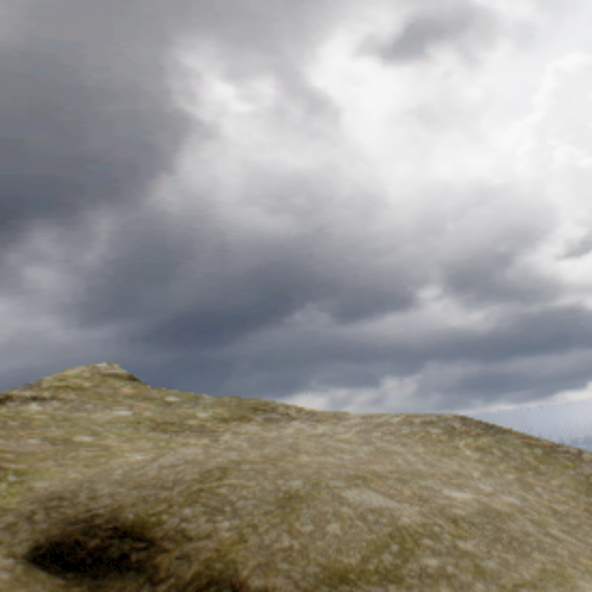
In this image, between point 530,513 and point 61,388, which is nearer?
point 530,513

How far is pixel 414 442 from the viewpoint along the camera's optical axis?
33.5 m

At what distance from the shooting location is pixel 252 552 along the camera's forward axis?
1736 cm

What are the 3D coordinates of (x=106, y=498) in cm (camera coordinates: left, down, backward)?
(512, 571, -2166)

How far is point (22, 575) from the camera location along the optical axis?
62.3ft

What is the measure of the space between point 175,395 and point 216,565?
34.4m

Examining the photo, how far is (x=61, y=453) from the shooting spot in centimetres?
3034

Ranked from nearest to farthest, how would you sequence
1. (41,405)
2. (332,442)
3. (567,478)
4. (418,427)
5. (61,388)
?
1. (332,442)
2. (567,478)
3. (418,427)
4. (41,405)
5. (61,388)

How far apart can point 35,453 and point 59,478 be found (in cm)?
390

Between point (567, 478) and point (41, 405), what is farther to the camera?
point (41, 405)

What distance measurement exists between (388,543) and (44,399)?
3388 cm

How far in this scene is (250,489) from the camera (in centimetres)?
2060

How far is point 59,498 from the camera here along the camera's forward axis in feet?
75.7

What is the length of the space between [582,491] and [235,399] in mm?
25138

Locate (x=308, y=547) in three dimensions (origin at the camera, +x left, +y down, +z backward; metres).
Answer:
(-0.52, 6.04, -17.60)

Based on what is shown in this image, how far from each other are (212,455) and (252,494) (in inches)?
144

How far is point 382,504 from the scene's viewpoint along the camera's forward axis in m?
20.3

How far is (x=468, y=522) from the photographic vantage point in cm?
2078

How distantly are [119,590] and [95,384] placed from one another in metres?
35.6

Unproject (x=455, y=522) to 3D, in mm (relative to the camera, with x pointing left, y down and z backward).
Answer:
(-4835, 6590, -20479)

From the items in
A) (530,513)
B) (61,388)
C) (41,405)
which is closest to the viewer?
(530,513)

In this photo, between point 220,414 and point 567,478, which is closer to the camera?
point 567,478

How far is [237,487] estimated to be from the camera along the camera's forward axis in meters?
20.8
